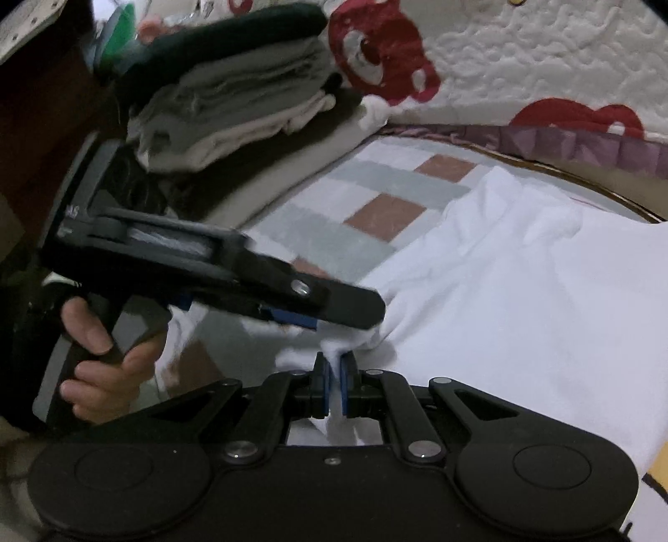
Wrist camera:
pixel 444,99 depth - 35 cm.
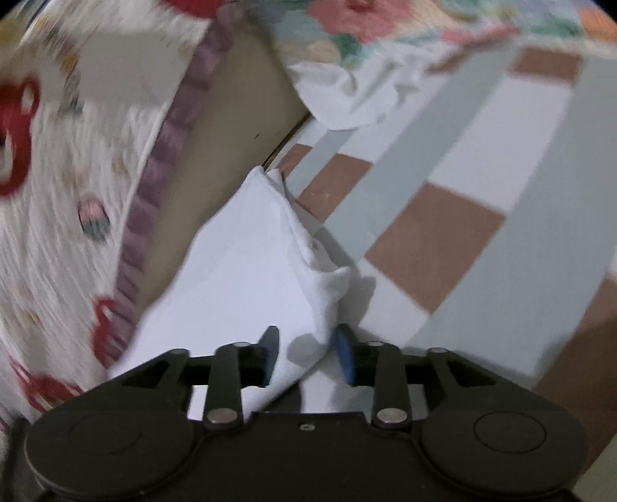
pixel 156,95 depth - 31 cm.
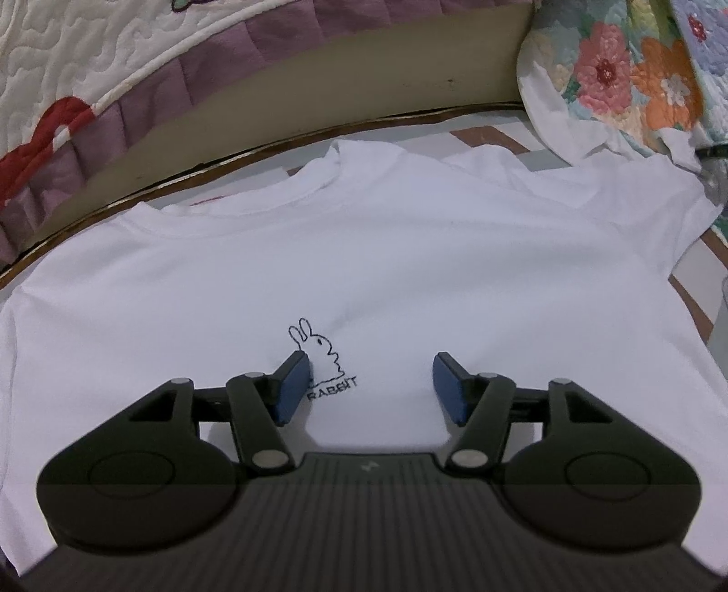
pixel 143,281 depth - 20 cm.
